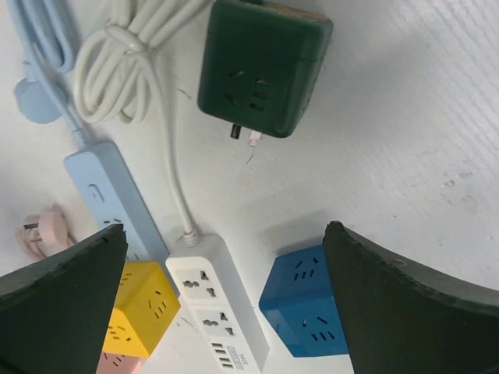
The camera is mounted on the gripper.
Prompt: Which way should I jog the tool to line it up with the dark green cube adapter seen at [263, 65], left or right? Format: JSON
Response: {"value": "right"}

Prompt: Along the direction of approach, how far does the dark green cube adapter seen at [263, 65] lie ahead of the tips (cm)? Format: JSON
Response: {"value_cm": 6.7}

